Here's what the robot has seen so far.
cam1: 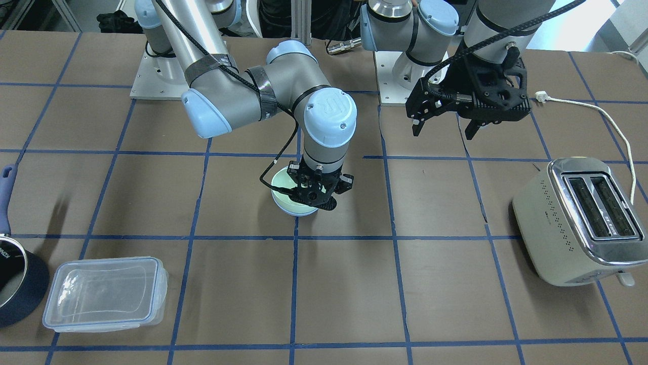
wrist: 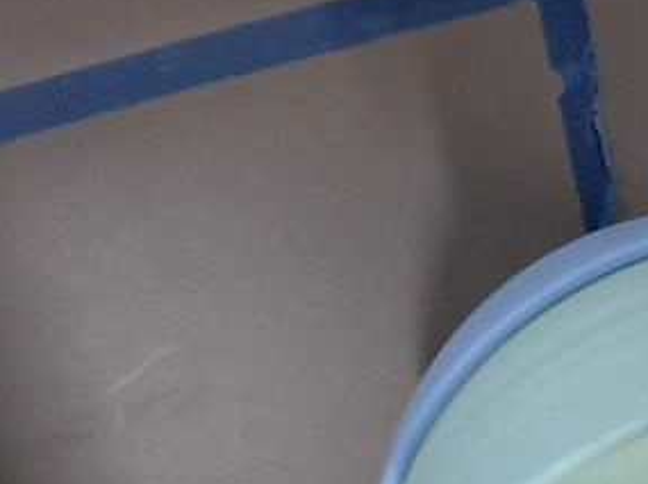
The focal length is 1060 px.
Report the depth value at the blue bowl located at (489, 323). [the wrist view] It's 18.8 centimetres away.
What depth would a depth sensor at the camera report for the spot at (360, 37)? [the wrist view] I'd say 21.9 centimetres.
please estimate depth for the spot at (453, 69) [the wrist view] The camera is 22.0 centimetres from the spot at (453, 69).
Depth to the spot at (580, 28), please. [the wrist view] It's about 21.8 centimetres away.
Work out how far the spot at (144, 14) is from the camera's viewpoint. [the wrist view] 21.8 centimetres from the camera.
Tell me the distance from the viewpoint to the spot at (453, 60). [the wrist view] Estimated at 22.0 centimetres.
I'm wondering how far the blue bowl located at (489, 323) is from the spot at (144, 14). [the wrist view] roughly 9.5 centimetres
